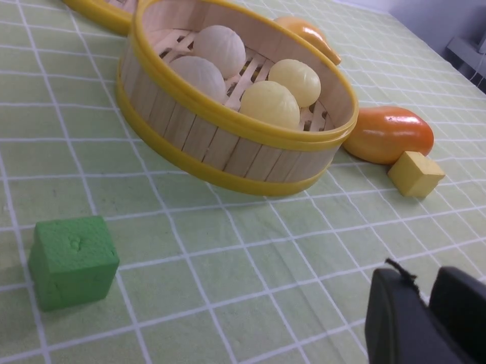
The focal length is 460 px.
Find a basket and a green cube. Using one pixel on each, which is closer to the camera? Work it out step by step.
Basket: pixel (256, 158), depth ≈ 35.0 cm
Green cube: pixel (74, 258), depth ≈ 23.0 cm
Depths: 23.0 < 35.0
Answer: green cube
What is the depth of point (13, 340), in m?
0.224
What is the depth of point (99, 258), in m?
0.235
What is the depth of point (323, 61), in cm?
47.9
